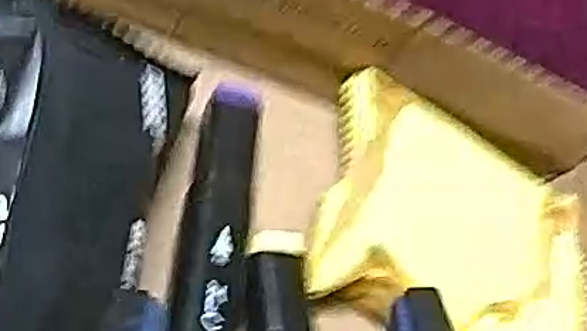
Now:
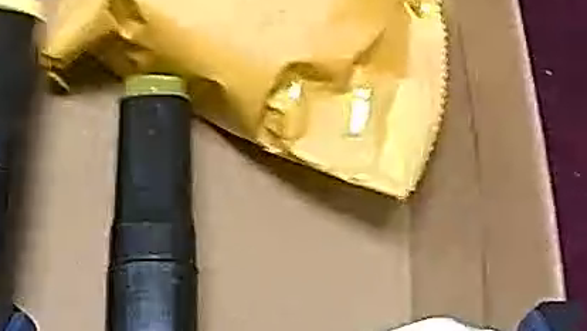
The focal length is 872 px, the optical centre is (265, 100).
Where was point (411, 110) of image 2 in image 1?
[563, 329]
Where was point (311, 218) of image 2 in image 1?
out of view
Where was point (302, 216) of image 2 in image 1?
out of view
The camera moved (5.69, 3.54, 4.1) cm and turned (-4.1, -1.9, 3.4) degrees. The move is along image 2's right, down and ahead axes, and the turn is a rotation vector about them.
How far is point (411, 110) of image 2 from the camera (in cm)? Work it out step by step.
Match in image 1: (563, 329)
Lens distortion: too large to triangulate
Depth ≈ 16.4 cm
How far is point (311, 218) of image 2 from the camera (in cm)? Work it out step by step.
Match in image 1: out of view, so can't triangulate
Depth ≈ 16.7 cm
